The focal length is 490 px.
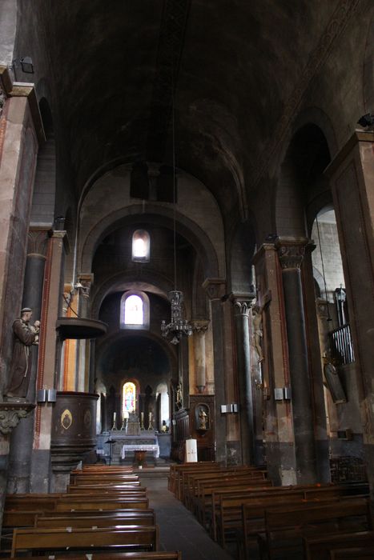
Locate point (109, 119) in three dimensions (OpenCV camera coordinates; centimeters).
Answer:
(-230, -475, 1459)

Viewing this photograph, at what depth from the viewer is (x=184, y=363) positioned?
24.4 meters

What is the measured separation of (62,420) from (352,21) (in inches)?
360

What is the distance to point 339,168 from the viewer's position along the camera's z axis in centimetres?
859

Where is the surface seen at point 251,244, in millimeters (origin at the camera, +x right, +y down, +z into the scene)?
(2124, -1167, 16141)

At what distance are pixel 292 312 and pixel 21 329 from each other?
7040 millimetres

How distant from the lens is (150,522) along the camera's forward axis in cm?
508

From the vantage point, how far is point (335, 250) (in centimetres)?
1895

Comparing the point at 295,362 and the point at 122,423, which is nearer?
the point at 295,362

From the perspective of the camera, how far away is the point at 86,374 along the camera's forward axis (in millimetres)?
20969

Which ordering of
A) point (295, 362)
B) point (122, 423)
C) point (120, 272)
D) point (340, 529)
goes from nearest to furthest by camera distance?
point (340, 529)
point (295, 362)
point (120, 272)
point (122, 423)

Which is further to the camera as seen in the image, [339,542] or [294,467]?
[294,467]

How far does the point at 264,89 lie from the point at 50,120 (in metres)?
5.23

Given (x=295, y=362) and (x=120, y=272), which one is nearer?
(x=295, y=362)

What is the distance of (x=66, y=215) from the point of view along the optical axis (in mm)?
13266

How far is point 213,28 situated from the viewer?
37.4 feet

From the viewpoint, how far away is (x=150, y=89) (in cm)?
1391

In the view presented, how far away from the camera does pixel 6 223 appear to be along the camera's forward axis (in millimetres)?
6203

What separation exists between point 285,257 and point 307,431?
158 inches

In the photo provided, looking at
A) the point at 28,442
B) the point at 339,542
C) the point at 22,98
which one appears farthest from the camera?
the point at 28,442

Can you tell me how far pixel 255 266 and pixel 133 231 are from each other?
44.5 feet

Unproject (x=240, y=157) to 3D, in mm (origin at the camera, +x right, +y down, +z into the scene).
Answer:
(1610, -3688, 14789)

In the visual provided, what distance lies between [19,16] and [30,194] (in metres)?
2.59
